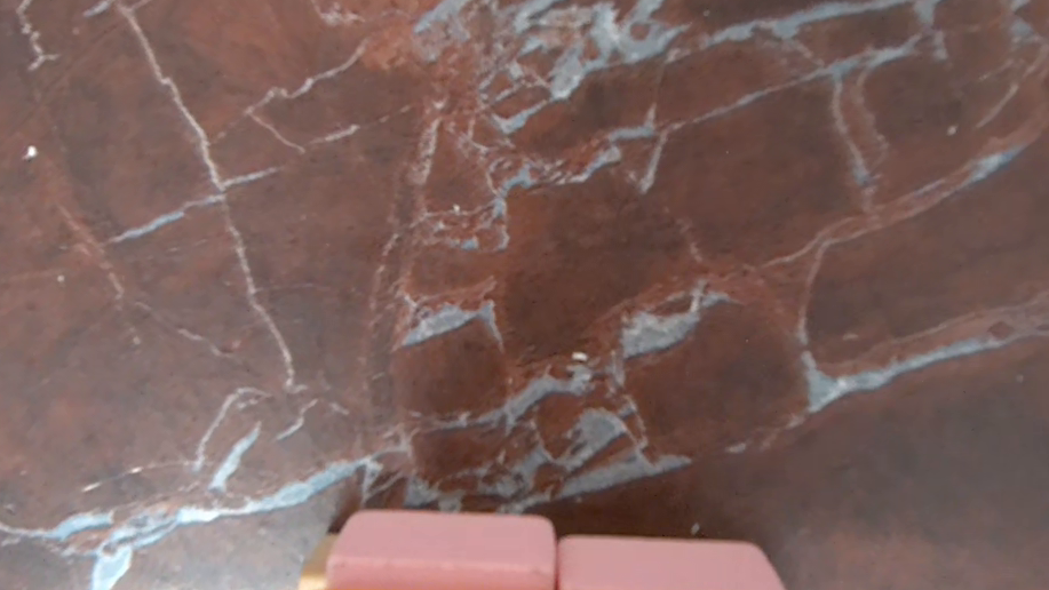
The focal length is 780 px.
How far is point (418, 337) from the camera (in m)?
0.13
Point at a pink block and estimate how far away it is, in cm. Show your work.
Location: (400, 551)
Edge pixels: (332, 549), (555, 557)
Size in pixels = √((555 - 332)² + (557 - 549)²) = 223 px
Real size ≈ 2.9 cm
Depth = focal length · real size / size in pixels = 780 · 2.9 / 223 = 10.1 cm
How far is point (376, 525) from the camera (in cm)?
10.8
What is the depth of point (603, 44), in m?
0.12
